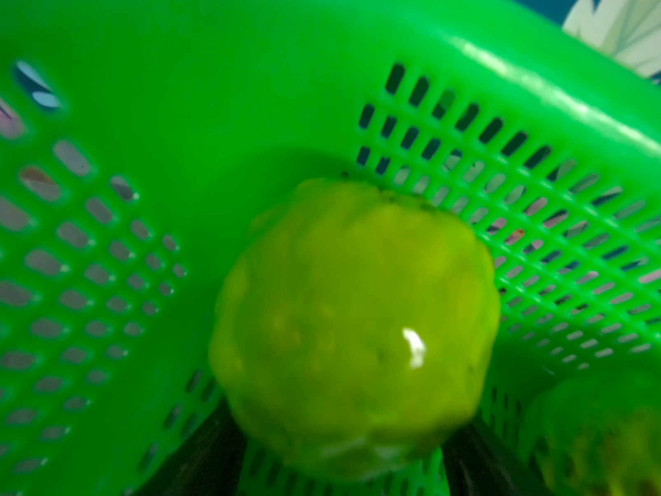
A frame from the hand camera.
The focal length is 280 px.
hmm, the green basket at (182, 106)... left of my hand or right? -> left
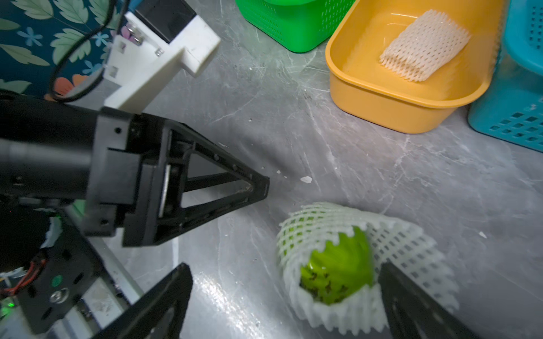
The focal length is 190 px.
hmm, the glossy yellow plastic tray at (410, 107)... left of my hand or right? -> right
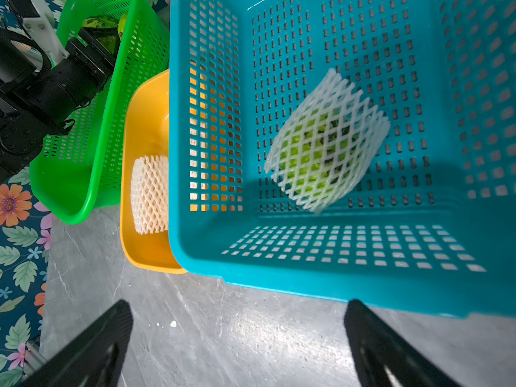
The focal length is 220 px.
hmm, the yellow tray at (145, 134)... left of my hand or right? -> left
